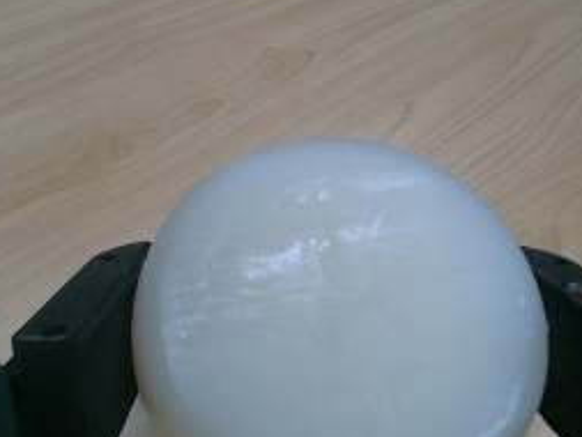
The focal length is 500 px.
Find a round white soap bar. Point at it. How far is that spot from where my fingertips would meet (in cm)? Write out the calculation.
Where the fingertips would meet: at (318, 279), depth ≈ 11.4 cm
Round white soap bar: at (341, 325), depth ≈ 7.1 cm
Ahead = object depth - fingertip depth = 7.1 - 11.4 = -4.3 cm
Right of the fingertips ≈ 0.0 cm
Down from the fingertips ≈ 0.4 cm
Total distance = sqrt(ahead^2 + right^2 + down^2) = sqrt((-4.3)^2 + 0.0^2 + 0.4^2) = 4.3 cm
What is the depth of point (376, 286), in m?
0.073
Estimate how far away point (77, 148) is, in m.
0.238
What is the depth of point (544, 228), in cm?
24.0
